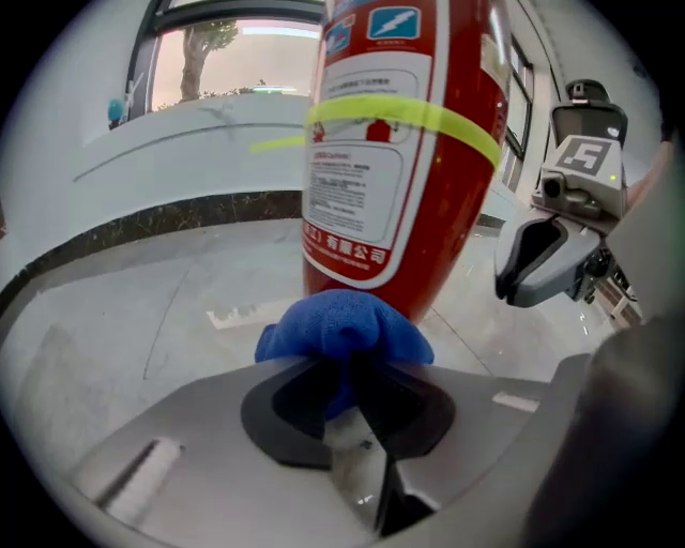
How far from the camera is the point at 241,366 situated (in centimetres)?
13.7

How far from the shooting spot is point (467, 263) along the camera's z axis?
0.398 meters

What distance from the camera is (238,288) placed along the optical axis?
22.8cm

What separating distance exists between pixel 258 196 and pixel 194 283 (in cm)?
33.2

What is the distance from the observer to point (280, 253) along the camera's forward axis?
32.7cm

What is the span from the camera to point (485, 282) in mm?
331

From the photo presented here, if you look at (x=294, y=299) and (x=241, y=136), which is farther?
(x=241, y=136)

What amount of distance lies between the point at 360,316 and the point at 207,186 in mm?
556

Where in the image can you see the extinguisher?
(396, 138)

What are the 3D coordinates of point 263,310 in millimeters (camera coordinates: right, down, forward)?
(-104, 52, 202)

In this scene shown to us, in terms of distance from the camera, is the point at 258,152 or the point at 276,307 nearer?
the point at 276,307

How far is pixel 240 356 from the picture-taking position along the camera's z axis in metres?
0.145

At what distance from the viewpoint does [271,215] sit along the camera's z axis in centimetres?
48.3

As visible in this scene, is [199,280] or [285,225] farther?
[285,225]

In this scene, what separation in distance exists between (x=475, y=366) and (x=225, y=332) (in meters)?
0.324

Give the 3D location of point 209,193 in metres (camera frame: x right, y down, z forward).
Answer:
(-0.391, -0.234, 0.369)

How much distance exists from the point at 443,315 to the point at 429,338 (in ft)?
0.206

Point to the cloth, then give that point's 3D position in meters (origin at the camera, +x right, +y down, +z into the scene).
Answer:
(345,326), at (0.002, 0.030, 0.085)

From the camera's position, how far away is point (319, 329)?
3.39 inches
